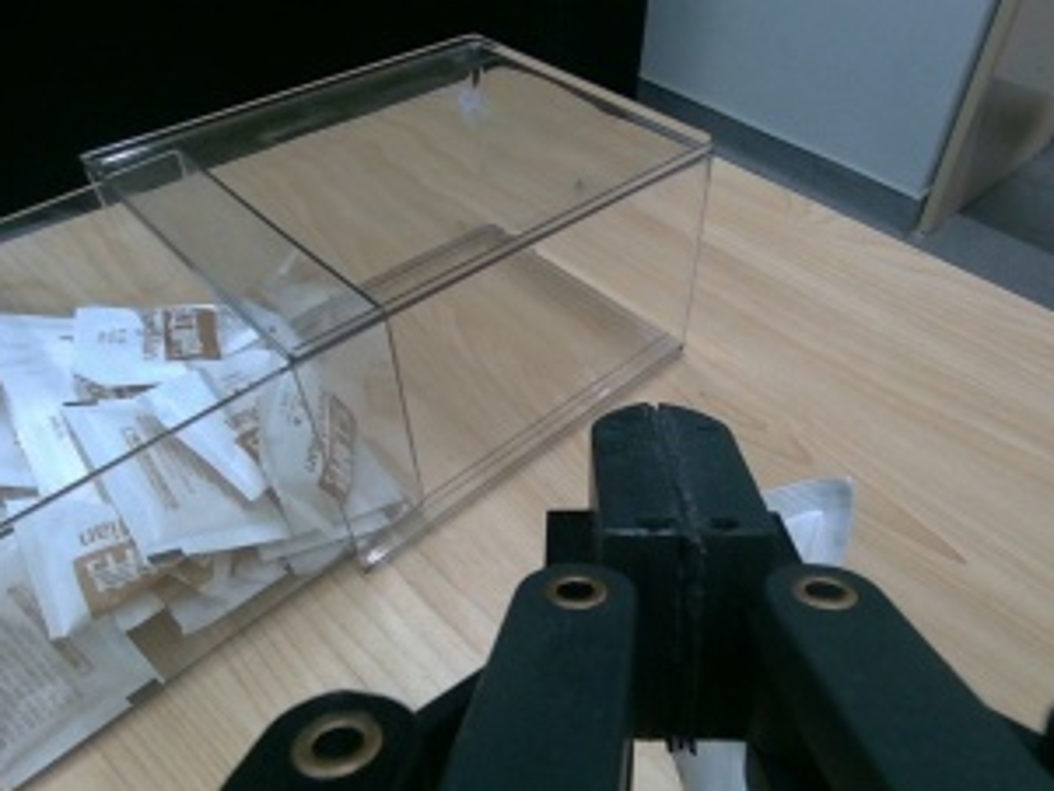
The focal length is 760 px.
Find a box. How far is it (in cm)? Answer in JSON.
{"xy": [334, 309], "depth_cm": 22.7}
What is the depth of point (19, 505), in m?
0.23
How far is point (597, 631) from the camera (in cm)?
6.6
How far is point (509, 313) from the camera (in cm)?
26.5
